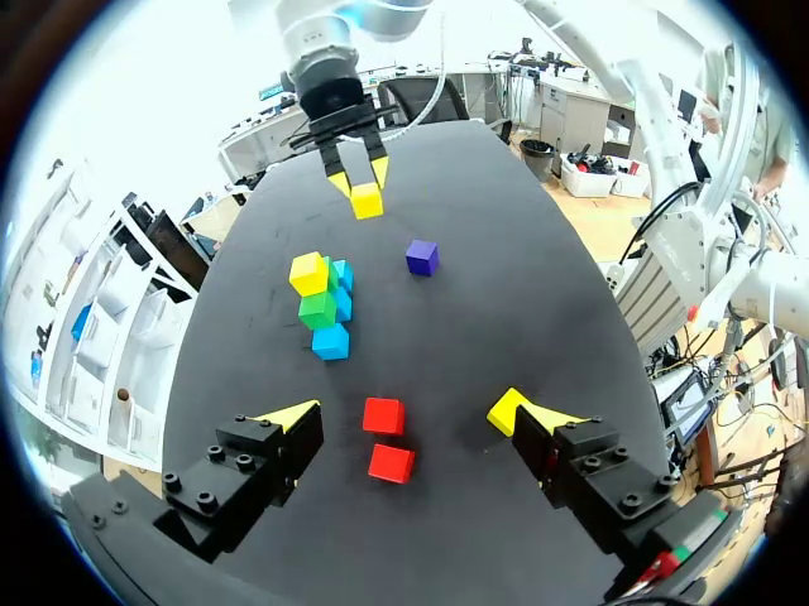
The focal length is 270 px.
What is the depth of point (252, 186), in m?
1.991
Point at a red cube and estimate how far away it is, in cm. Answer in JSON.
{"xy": [392, 463], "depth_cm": 19.3}
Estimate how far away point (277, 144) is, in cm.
241.2
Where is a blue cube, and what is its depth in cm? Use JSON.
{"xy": [330, 341], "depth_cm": 26.6}
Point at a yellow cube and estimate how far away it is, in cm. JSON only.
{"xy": [310, 270], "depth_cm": 24.2}
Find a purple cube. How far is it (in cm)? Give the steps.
Position in the image: (422, 253)
Opposite edges: (422, 241), (422, 274)
Size in pixels = 274 - 241 = 33 px
Physical size: about 4.1 cm
Distance from the camera = focal length * physical size / size in pixels = 270 * 4.1 / 33 = 33.5 cm
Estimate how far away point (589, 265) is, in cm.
30.7
